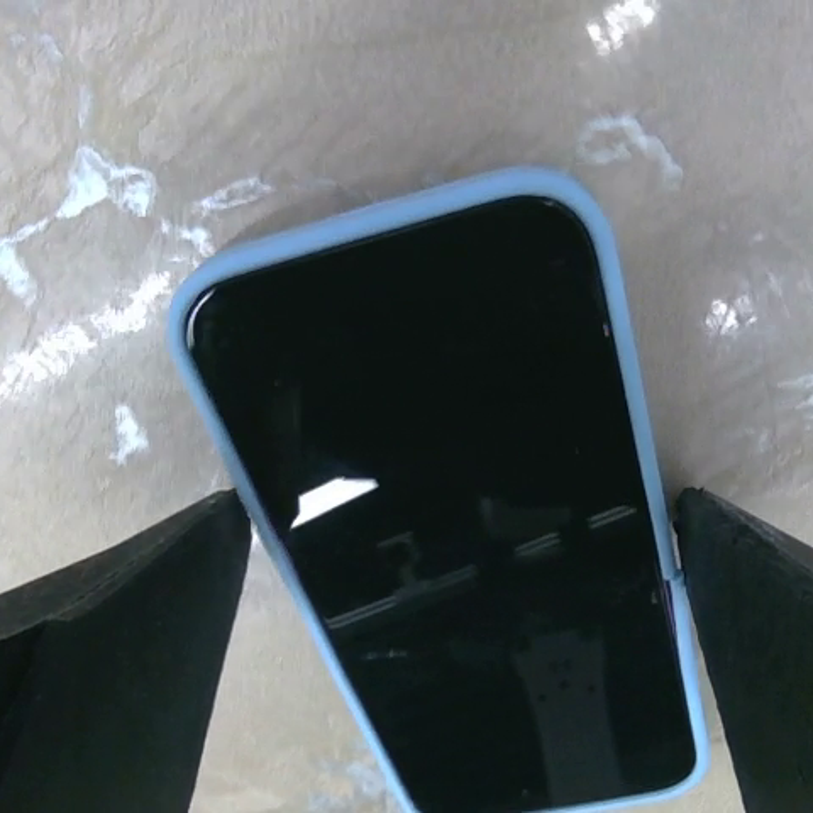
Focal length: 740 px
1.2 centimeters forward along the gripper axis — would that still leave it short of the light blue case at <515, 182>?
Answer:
yes
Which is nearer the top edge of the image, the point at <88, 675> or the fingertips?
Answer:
the fingertips
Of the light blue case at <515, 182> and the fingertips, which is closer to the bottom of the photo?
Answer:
the fingertips
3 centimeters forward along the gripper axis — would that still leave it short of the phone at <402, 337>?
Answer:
no
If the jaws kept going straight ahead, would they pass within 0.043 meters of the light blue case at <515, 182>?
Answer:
no
